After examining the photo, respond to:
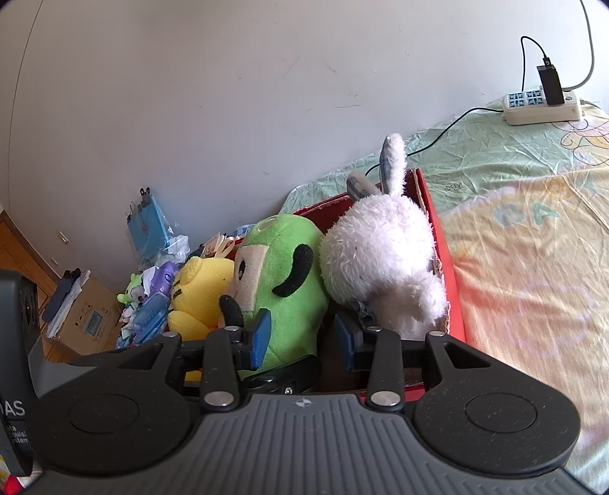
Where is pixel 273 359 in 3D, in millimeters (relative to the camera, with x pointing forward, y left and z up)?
(154, 18, -65)

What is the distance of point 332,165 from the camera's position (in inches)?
26.95

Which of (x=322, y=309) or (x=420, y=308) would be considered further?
(x=322, y=309)

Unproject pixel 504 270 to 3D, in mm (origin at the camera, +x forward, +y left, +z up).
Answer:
(240, -204, -25)

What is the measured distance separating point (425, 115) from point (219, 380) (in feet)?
2.126

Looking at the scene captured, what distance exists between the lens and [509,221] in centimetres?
27.5

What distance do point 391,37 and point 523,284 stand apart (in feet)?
1.706

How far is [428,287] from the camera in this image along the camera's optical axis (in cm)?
11.6

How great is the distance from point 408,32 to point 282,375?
2.045ft

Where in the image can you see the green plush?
[285,266]

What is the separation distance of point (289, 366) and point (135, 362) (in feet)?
0.306

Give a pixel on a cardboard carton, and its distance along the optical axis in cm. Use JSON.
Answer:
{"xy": [88, 316], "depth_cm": 93.7}

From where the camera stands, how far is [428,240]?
15.0 centimetres

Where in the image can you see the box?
(437,229)

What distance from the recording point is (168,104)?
637 mm

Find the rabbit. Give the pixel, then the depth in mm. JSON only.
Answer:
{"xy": [381, 262], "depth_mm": 142}

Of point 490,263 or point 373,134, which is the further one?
point 373,134

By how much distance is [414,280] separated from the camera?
0.426 ft

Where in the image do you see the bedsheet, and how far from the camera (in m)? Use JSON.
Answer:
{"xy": [525, 266], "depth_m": 0.226}

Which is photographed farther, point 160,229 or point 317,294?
point 160,229

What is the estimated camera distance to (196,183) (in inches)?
31.62

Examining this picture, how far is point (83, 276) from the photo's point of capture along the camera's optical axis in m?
1.004
